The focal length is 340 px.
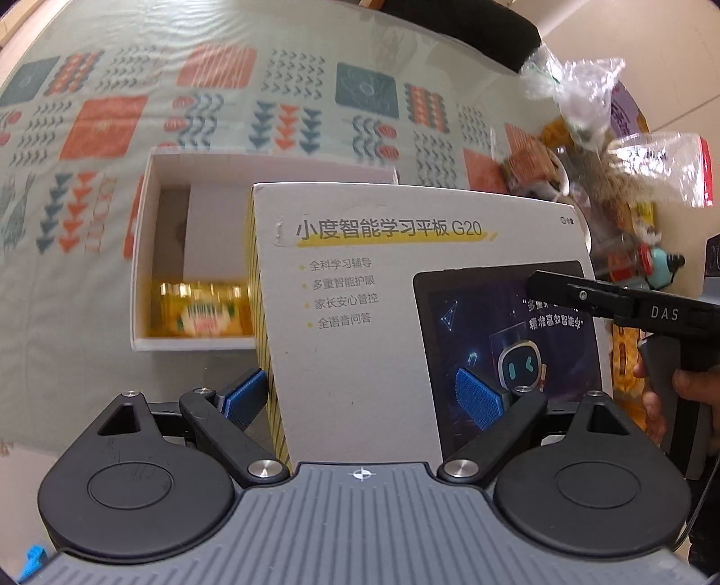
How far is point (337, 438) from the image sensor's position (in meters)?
0.12

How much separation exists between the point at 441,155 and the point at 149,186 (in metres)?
0.40

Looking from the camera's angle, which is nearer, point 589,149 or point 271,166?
point 271,166

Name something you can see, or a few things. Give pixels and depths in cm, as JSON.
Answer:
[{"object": "patterned tablecloth", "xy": [179, 89], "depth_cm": 33.0}, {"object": "yellow-wrapped packet", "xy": [203, 309], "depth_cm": 25.2}]

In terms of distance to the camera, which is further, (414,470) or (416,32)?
(416,32)

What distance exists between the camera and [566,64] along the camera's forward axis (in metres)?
0.43

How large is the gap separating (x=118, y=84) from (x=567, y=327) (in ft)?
1.84

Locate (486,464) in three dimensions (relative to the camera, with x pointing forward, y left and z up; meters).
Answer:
(0.062, -0.026, -0.038)

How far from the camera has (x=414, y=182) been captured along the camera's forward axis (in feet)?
1.43

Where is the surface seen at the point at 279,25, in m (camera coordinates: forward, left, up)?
(0.417, 0.142, 0.438)

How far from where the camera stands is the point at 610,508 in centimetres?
3.9

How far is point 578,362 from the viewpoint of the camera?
18.2 centimetres

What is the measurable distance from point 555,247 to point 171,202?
13.62 inches

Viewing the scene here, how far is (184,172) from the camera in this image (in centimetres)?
27.6

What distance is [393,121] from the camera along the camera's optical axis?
45.0 centimetres

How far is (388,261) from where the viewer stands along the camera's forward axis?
0.14 m

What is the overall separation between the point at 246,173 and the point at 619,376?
0.74 m
